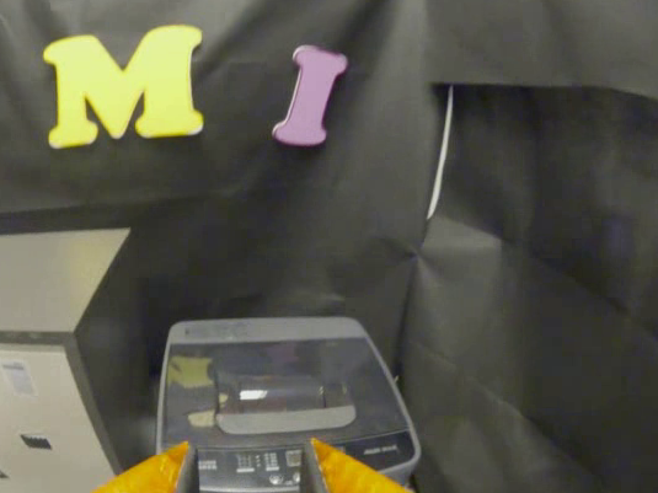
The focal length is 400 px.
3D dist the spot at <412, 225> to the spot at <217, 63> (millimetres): 575
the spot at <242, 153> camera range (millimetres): 741
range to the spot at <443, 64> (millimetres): 751
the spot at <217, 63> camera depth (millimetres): 649
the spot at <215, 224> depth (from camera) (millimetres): 787
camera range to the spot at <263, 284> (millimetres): 881
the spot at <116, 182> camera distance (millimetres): 688
